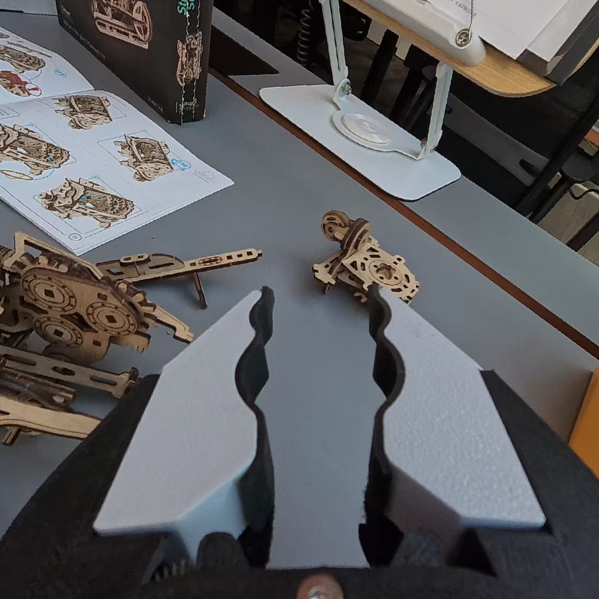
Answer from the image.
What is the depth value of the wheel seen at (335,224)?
26.7 cm.
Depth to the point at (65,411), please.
14.6 cm.
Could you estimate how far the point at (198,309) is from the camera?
23.4 cm.
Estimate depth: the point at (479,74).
30.8 cm.
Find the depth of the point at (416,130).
132.2 cm.
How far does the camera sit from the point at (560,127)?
106.0 cm.
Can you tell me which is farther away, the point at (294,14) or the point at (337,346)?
The point at (294,14).
